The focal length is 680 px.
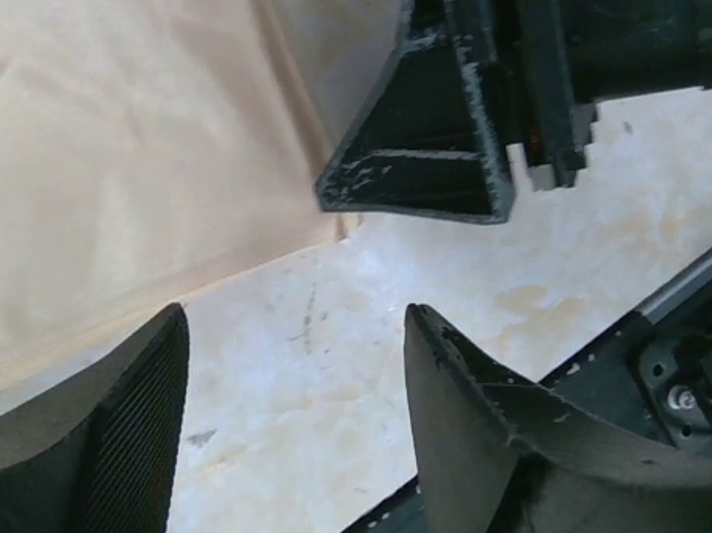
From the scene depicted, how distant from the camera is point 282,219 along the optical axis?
0.29m

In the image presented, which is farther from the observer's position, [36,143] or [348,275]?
[348,275]

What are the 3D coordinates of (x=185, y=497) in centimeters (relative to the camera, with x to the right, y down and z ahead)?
(-7.4, 10.0, 29.2)

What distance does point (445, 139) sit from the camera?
231 millimetres

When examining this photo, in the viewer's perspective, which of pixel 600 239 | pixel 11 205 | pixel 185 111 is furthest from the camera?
pixel 600 239

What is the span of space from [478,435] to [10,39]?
0.790ft

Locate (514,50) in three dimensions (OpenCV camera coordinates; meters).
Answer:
(0.047, -0.065, 0.206)

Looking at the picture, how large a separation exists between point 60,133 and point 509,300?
0.22m

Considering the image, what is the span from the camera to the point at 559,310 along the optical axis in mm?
355

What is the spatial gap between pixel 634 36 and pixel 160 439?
16.7 centimetres

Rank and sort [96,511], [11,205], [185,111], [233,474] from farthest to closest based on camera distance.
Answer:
[233,474] → [185,111] → [11,205] → [96,511]

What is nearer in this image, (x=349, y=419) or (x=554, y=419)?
(x=554, y=419)

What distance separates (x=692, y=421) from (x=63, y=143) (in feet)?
1.14

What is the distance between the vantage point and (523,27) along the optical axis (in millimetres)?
193

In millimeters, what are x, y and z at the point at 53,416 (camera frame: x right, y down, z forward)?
(-38, 19, 84)

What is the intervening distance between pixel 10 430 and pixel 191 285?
0.677ft

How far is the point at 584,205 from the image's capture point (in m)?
0.35

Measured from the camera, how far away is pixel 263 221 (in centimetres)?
29.1

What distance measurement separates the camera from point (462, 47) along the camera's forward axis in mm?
197

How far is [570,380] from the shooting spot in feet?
1.18

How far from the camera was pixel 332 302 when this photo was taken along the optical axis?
30.8 cm

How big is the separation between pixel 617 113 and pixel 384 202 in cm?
16.7
